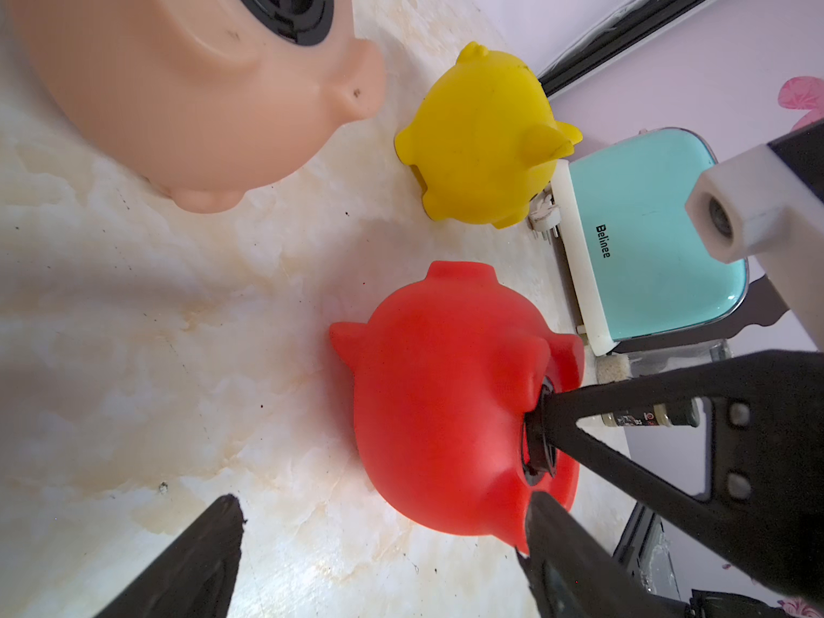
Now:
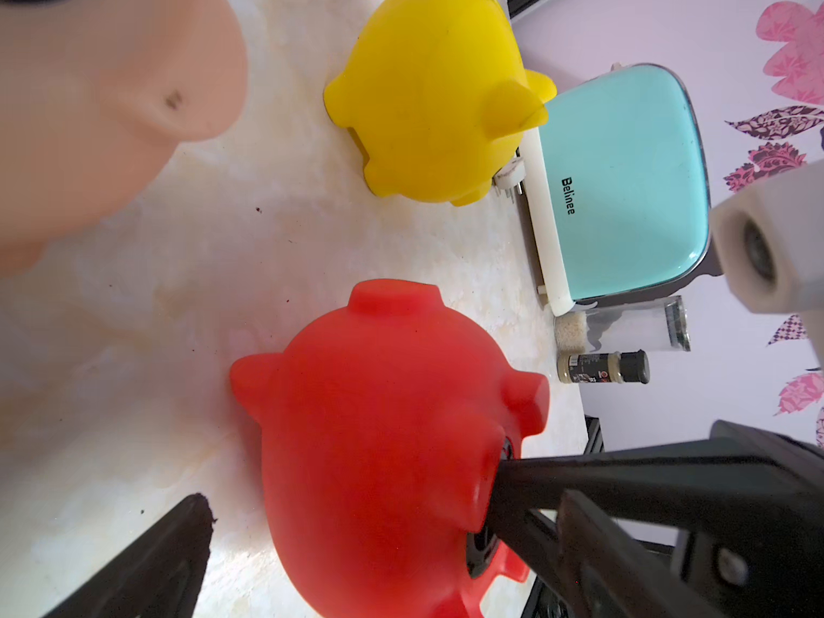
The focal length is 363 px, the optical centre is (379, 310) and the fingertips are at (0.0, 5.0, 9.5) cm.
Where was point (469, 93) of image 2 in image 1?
[509, 133]
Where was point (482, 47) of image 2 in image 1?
[519, 100]
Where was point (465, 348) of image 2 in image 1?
[516, 304]
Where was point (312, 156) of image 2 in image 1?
[384, 182]
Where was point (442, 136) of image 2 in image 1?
[487, 165]
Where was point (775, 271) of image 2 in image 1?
[730, 226]
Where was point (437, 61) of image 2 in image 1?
[484, 111]
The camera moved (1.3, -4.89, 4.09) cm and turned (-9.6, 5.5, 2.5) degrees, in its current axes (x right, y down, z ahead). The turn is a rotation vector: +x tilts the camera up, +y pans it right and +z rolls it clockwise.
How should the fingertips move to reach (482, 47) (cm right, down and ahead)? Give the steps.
In image 1: (519, 100)
Lens distortion: small, but non-square pixels can throw off triangulation
Estimated depth ≈ 18.3 cm
Right of the camera ≈ 5.2 cm
Down from the camera ≈ -12.4 cm
Offset = (right, down, depth) - fingertips = (5.2, -12.4, 18.3) - (0.0, 5.0, 9.5) = (5.2, -17.4, 8.8) cm
Would the fingertips close on that exact spot? no
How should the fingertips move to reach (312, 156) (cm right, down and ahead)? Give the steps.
In image 1: (384, 182)
Lens distortion: small
Without the rotation = (384, 182) rotated by (9.6, -5.5, -2.5) degrees = (341, 109)
Shift in y = 109 - 156 = -47 px
Pixels from centre = 109 - 310 = -201 px
Depth = (focal length · move down - pixels from centre · move ahead) / shift = (363 · (-4.89) - (-201) · 4.09) / (-47) = (-1775.07 - (-822.09)) / (-47) = -952.98 / (-47) = 20.3 cm
Right of the camera ≈ -3.8 cm
Down from the camera ≈ -8.1 cm
Offset = (right, down, depth) - fingertips = (-3.8, -8.1, 20.3) - (0.0, 5.0, 9.5) = (-3.8, -13.1, 10.8) cm
Would the fingertips close on that exact spot? no
